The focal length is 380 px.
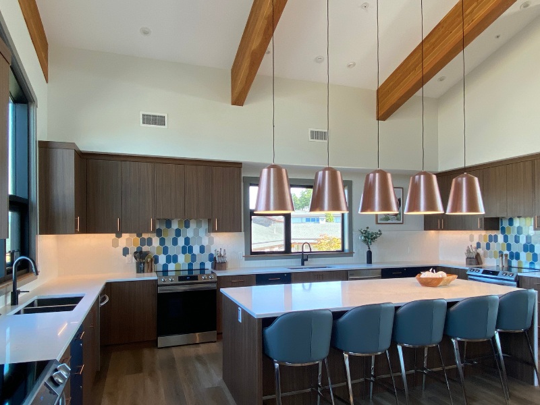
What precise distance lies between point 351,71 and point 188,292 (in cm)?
389

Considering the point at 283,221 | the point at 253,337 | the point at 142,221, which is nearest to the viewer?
the point at 253,337

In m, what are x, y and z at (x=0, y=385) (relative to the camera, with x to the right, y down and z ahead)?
(-1.02, 0.69, 1.41)

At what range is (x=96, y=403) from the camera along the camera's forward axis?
310 cm

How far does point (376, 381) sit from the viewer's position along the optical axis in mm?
3129

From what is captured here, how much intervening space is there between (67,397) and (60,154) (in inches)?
107

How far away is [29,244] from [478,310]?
408 centimetres

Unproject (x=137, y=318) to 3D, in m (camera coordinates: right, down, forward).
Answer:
(-1.59, 1.39, 4.49)

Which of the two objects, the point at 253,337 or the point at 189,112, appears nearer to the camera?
the point at 253,337

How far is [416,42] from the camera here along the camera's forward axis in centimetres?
521

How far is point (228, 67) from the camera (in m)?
5.18

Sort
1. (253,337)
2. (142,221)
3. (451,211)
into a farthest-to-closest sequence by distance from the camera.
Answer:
(142,221) → (451,211) → (253,337)

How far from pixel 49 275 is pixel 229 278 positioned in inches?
82.6

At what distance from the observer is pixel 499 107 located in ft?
18.0

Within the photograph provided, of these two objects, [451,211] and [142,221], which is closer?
[451,211]

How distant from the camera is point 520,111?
17.0 feet

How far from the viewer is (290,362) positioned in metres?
2.56

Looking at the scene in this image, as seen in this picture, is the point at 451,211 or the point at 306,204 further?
the point at 306,204

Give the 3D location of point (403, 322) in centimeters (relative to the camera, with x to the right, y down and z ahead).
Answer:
(103, 92, 291)

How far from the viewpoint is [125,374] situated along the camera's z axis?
146 inches

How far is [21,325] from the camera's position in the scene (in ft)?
7.57

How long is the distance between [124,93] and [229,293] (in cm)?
302

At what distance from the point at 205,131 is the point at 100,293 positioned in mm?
2454
